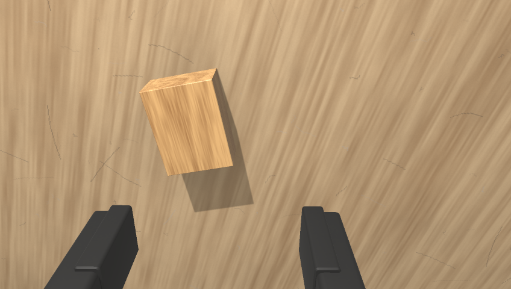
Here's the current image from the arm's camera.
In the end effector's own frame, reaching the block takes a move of 3 cm to the left, 0 cm up and 10 cm forward.
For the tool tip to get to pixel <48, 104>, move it 13 cm to the left, 1 cm up and 13 cm forward.
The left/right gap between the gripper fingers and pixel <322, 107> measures 6 cm to the right.
